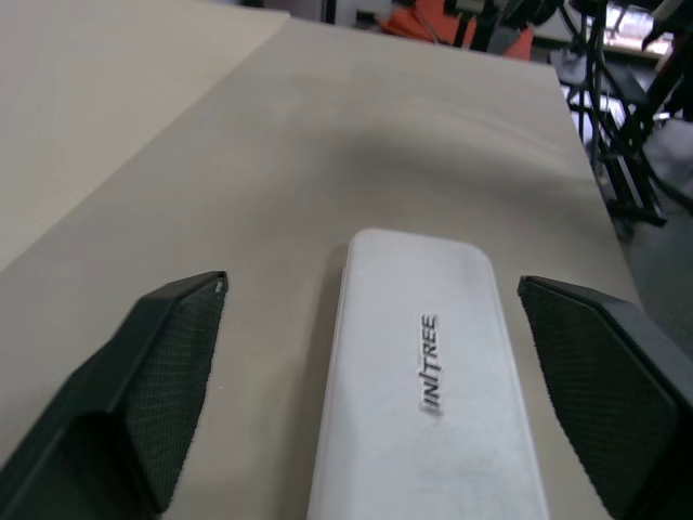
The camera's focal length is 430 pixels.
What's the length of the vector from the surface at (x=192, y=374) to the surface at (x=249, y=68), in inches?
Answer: 17.1 inches
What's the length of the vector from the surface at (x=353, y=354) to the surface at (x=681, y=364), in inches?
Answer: 5.3 inches
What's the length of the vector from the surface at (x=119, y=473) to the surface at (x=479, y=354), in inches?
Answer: 6.5 inches
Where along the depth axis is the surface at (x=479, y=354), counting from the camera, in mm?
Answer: 196 millimeters
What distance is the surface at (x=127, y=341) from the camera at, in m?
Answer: 0.066 meters
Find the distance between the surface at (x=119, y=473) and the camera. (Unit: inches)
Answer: 2.4 inches
